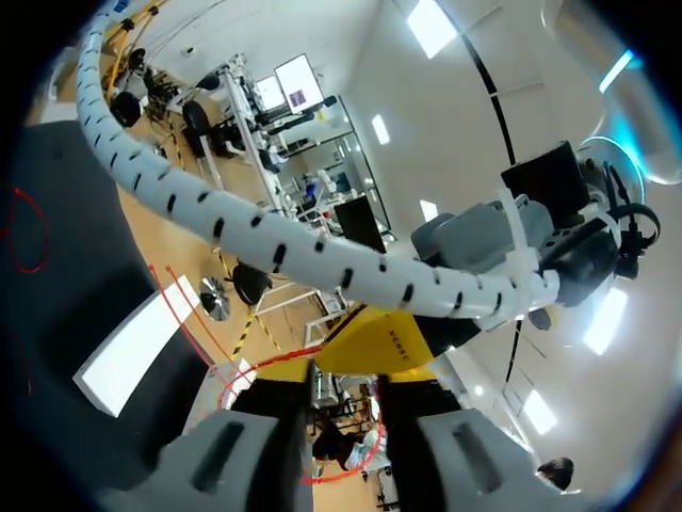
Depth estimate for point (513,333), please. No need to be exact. Around 83 in.
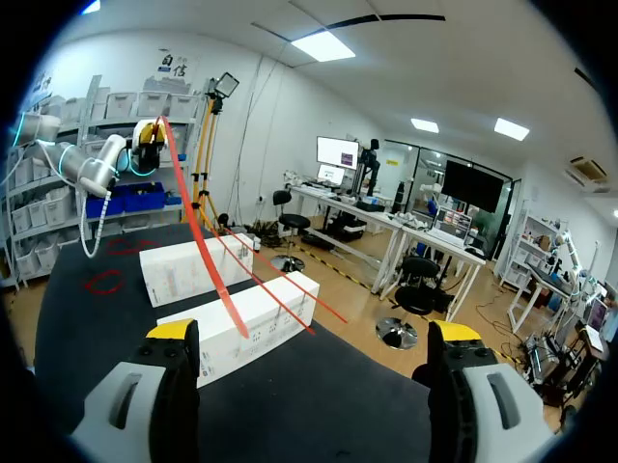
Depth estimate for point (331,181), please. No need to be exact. Around 101 in.
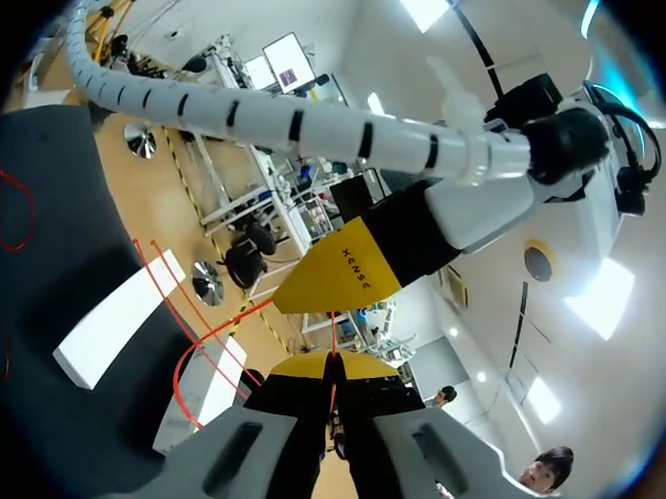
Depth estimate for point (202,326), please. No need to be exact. Around 54 in.
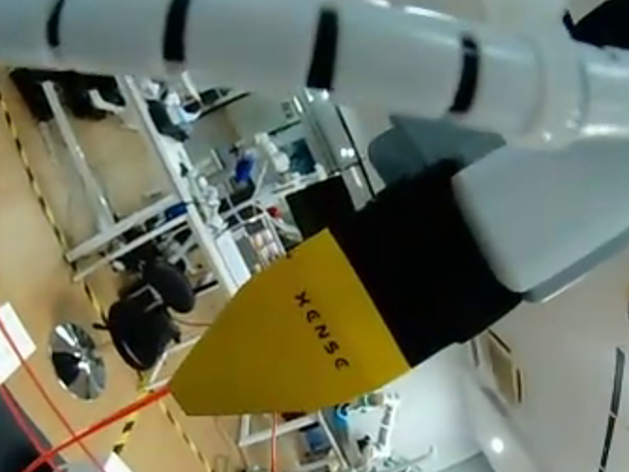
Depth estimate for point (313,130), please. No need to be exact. Around 227 in.
